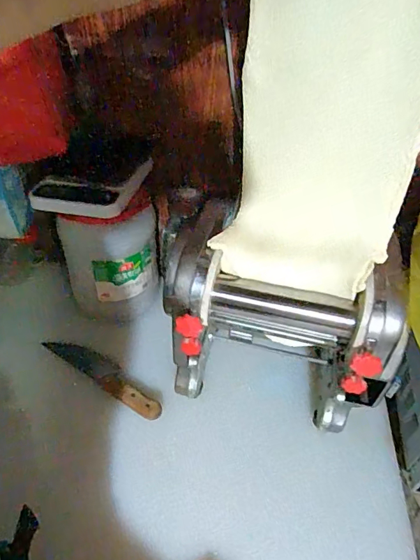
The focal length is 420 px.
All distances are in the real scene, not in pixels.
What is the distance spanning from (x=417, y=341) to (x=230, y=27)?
18.64 inches

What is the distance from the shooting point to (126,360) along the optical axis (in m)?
0.80

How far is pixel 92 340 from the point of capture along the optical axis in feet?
2.72

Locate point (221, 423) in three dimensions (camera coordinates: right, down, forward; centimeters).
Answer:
(1.9, 24.9, 73.5)

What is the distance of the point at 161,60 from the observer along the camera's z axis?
2.086 ft

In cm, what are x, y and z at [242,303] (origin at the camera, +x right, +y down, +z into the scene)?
(4.1, 3.0, 56.1)

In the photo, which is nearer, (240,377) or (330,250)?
(330,250)

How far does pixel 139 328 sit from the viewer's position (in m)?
0.83

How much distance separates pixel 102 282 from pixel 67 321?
155 mm

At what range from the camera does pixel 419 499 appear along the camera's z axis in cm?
65.1

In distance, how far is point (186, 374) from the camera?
669 mm

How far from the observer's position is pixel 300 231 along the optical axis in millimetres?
540

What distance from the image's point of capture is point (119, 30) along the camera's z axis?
1.958ft

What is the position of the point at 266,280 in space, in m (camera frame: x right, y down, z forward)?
(0.072, 0.001, 0.557)

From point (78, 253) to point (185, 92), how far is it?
319 millimetres

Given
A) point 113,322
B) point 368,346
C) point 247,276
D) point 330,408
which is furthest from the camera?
point 113,322

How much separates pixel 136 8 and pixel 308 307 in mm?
457

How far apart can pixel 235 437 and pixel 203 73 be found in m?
0.59

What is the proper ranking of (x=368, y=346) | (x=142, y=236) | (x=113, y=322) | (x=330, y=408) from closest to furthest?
1. (x=368, y=346)
2. (x=330, y=408)
3. (x=142, y=236)
4. (x=113, y=322)

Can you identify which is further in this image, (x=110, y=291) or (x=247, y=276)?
(x=110, y=291)

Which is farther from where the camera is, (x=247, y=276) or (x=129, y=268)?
(x=129, y=268)

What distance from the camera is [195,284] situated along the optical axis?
52.4 cm

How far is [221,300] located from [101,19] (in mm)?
419
